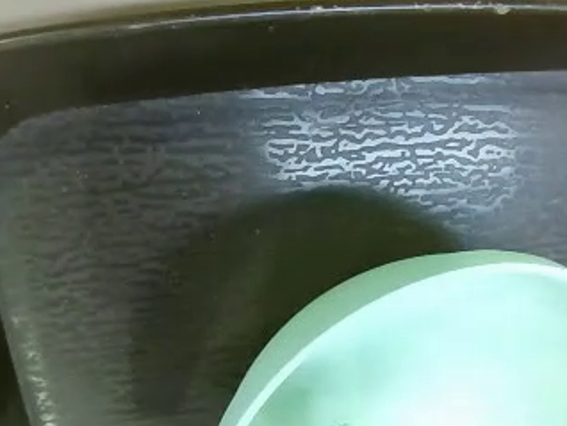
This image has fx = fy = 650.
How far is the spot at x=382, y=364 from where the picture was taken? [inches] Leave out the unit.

6.5

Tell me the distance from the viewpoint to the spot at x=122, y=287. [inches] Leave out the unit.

6.3

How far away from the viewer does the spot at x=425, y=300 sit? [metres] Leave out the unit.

0.160

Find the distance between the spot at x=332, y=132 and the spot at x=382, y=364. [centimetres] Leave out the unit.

6.1

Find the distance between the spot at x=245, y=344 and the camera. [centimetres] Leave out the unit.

17.0

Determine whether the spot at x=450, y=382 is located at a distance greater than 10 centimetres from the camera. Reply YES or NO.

YES

